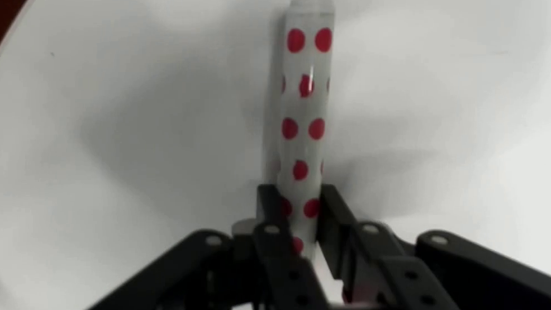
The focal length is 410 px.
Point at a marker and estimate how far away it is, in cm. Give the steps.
Position in the image: (307, 106)
Edge pixels: (279, 125), (325, 128)
Size in the image = sqrt((325 - 279)^2 + (128 - 125)^2) = 46 px
Real size: about 1.7 cm
Distance = focal length * real size / size in the image = 410 * 1.7 / 46 = 15.2 cm
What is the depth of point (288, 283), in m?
0.094
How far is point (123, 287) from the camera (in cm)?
10.0
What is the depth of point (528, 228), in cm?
18.2
